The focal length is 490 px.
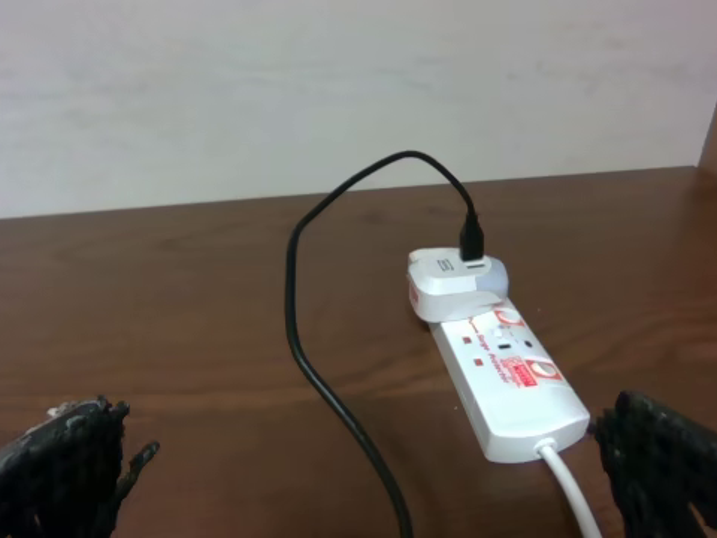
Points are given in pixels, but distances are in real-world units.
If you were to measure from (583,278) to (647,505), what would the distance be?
16.00 inches

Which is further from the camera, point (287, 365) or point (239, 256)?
point (239, 256)

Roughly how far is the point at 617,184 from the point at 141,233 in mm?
596

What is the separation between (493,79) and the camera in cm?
58.5

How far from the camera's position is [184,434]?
1.009ft

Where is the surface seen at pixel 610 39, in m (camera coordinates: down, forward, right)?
(-0.275, 0.579, 0.302)

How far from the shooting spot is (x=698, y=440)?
7.0cm

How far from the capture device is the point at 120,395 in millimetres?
336

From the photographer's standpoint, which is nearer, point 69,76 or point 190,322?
point 190,322

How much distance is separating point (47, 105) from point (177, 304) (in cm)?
30.1

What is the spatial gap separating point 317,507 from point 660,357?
270 millimetres

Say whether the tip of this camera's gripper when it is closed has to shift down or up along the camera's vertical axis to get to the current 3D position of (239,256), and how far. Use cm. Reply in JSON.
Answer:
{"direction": "up", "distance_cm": 4.8}

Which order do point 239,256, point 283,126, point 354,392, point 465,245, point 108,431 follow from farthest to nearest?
point 283,126
point 239,256
point 465,245
point 354,392
point 108,431

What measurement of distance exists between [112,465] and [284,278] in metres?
0.37

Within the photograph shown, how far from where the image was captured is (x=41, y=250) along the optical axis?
0.52 m

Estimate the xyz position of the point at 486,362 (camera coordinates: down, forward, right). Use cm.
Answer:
(6.1, 31.9, 8.4)

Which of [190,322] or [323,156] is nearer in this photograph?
[190,322]

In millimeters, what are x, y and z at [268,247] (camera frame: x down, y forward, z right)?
(-23, 513, -96)

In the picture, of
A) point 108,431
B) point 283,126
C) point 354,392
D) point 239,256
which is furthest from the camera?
point 283,126

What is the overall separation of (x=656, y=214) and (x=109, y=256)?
609mm

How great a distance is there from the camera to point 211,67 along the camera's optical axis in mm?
535

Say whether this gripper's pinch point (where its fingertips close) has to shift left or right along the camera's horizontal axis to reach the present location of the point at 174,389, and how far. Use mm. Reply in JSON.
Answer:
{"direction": "left", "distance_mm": 129}

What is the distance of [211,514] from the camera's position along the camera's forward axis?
261 mm

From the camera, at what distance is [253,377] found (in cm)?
34.9

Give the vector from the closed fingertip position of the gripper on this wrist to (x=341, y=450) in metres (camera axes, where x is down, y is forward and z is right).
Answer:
(0.076, 0.199, -0.009)

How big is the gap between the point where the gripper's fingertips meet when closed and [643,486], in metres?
0.05

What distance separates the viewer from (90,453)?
0.09 meters
